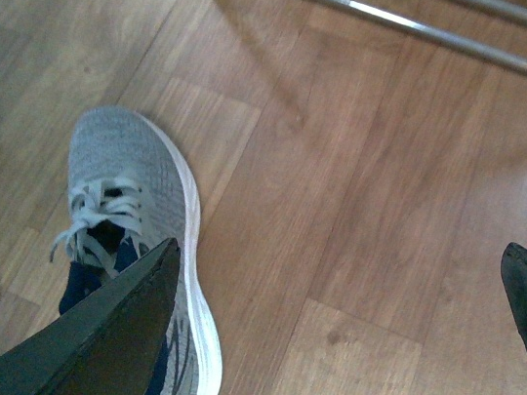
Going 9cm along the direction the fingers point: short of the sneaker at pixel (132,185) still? Yes.
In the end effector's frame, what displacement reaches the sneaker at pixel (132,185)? The gripper should go 150mm left, 99mm down and 183mm forward.
